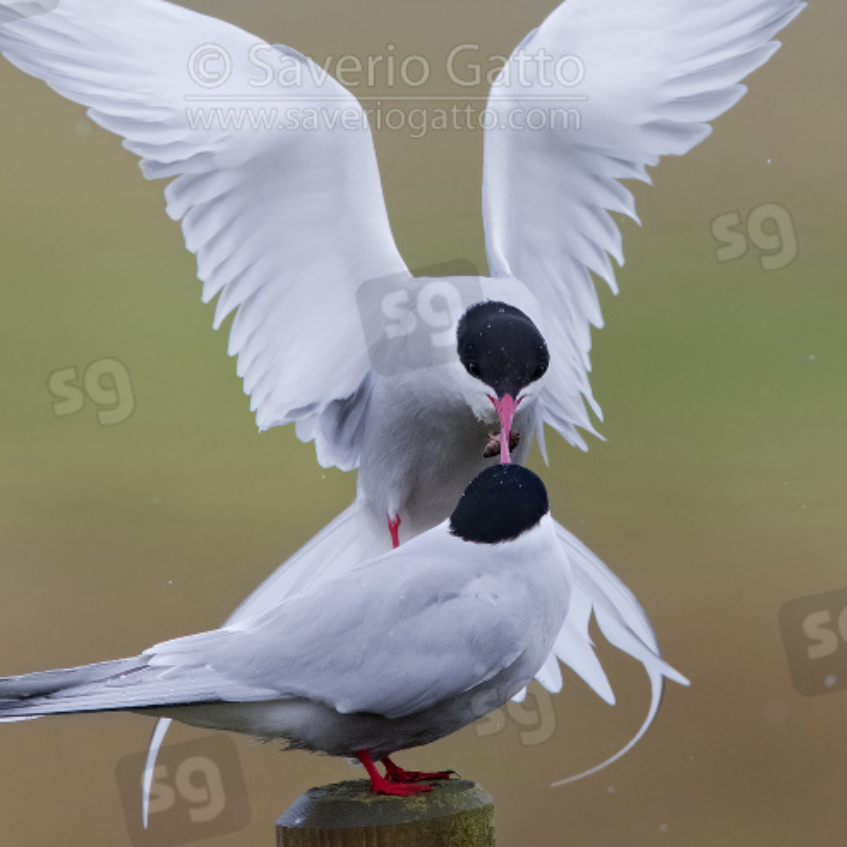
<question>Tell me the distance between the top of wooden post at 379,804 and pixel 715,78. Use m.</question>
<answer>0.744 m</answer>
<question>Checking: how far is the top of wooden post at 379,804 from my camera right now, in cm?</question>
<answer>125.8 cm</answer>
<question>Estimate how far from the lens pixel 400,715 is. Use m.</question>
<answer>1.310 m</answer>
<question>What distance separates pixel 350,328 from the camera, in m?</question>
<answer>1.807 m</answer>
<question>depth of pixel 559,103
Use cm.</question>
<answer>182.0 cm</answer>
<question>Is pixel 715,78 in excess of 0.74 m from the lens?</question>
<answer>Yes</answer>
